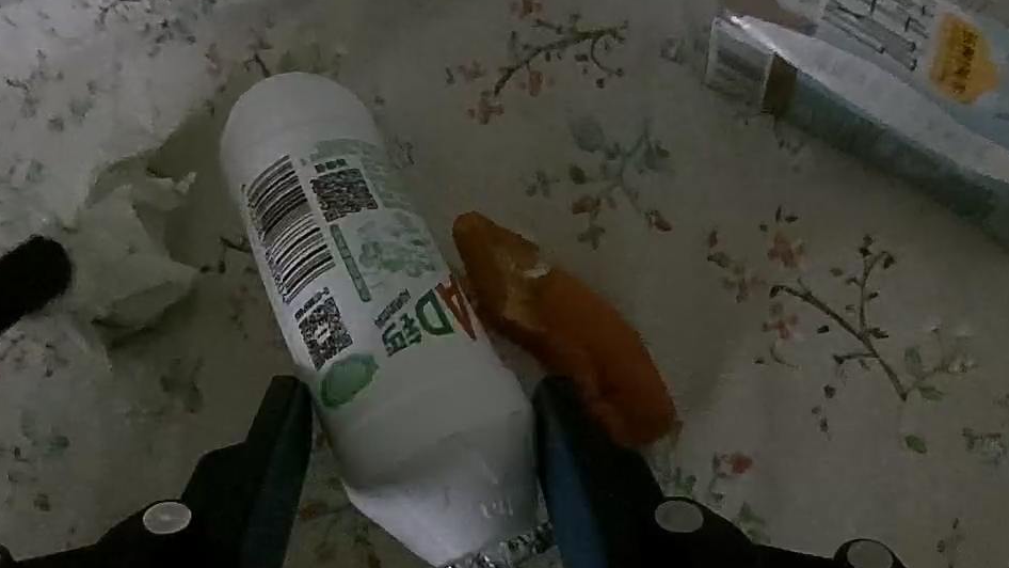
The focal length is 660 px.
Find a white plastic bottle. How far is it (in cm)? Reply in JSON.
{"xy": [346, 246], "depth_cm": 11.7}
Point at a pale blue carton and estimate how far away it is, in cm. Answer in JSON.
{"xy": [900, 85], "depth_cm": 13.5}
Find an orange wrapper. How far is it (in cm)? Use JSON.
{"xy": [570, 320], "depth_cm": 14.9}
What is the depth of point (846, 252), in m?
0.152
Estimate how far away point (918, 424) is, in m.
0.126
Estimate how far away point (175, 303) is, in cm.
20.1
